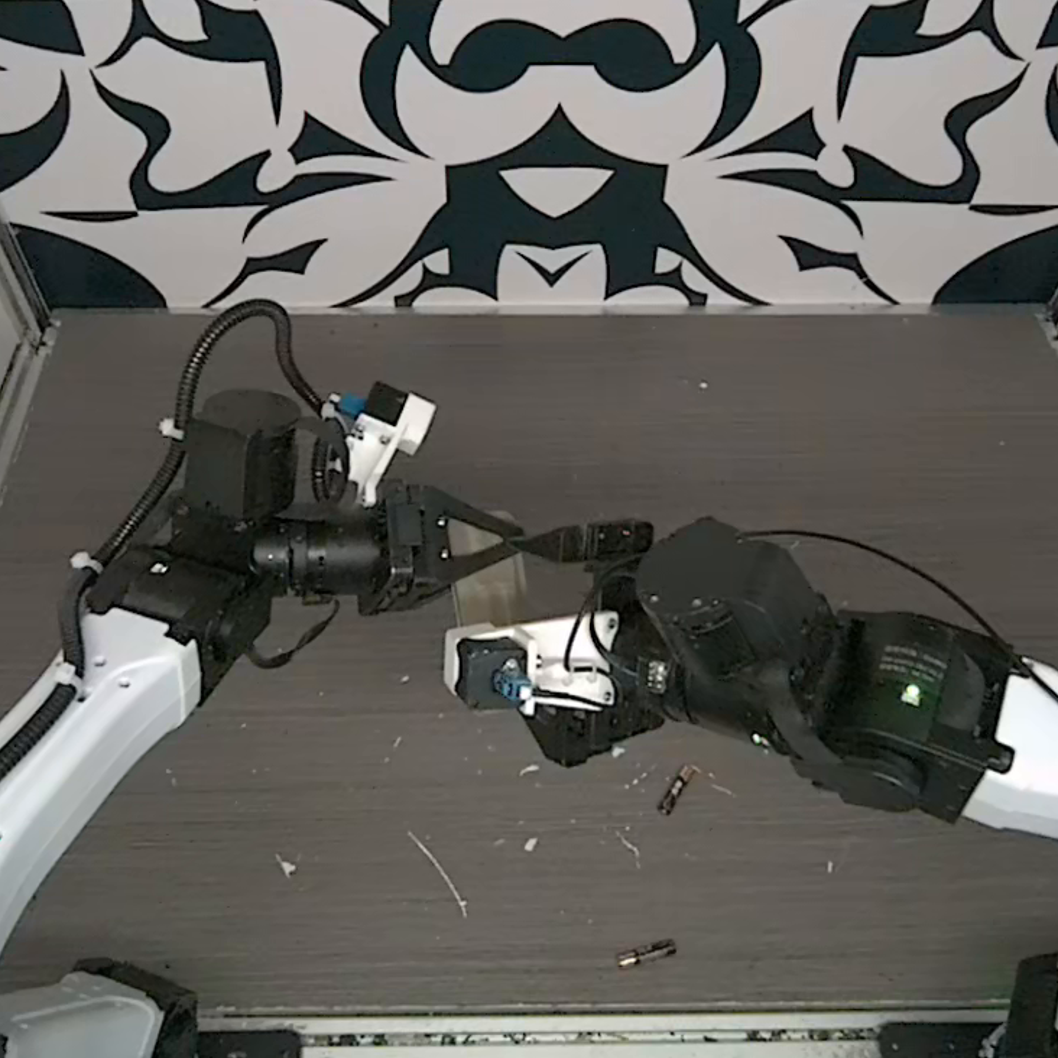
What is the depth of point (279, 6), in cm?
99.0
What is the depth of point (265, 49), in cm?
101.8
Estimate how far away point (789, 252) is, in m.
1.218
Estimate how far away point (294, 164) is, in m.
1.122
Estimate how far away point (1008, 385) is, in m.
1.212
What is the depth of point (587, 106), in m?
1.072
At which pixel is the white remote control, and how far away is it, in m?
(499, 594), 0.710 m
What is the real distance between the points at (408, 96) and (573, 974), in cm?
78.5
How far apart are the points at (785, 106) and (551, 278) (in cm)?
31.4
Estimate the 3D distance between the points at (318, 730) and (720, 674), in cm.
51.3
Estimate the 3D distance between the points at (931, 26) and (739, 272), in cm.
32.6
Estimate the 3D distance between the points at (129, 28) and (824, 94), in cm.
66.2
